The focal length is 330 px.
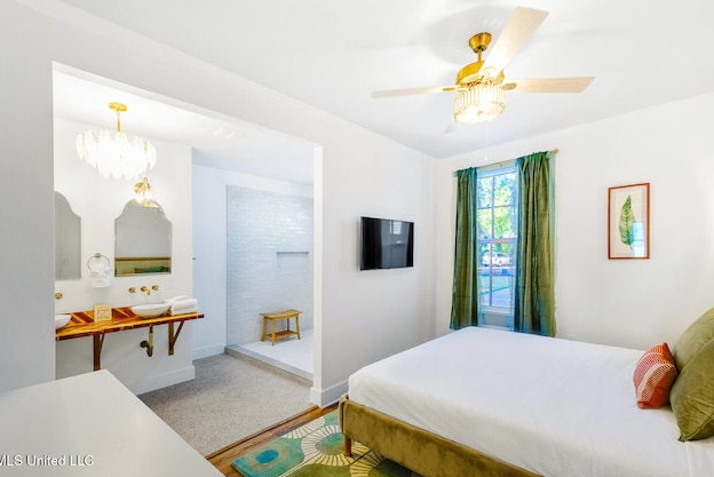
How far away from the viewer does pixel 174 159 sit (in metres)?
3.45

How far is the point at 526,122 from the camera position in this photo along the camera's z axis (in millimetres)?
3059

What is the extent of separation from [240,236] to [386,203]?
2263 mm

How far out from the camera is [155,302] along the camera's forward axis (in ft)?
11.0

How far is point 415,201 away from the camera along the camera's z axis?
398cm

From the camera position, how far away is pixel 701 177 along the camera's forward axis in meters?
2.51

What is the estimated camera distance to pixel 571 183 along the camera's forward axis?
124 inches

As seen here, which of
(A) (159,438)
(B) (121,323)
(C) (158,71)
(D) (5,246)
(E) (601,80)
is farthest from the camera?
(B) (121,323)

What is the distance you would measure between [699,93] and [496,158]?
1.60 m

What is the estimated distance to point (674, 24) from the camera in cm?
172

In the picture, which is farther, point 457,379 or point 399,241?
point 399,241

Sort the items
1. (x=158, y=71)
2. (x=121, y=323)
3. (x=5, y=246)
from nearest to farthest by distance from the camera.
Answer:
(x=5, y=246) < (x=158, y=71) < (x=121, y=323)

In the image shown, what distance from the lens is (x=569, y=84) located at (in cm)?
172

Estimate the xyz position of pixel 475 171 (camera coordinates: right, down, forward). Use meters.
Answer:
(1.36, -0.77, 3.76)

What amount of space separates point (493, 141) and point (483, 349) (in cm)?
221

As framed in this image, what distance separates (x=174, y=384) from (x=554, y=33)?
4222 mm

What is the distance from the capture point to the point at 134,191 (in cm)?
318

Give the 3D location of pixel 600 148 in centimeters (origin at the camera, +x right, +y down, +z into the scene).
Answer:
(223, -83, 300)

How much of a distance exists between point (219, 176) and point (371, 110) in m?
2.58

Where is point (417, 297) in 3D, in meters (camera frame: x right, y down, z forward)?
(0.73, 0.72, 4.00)

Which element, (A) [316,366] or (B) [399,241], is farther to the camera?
(B) [399,241]

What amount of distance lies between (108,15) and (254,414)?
2834 mm

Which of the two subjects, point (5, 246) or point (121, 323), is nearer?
point (5, 246)
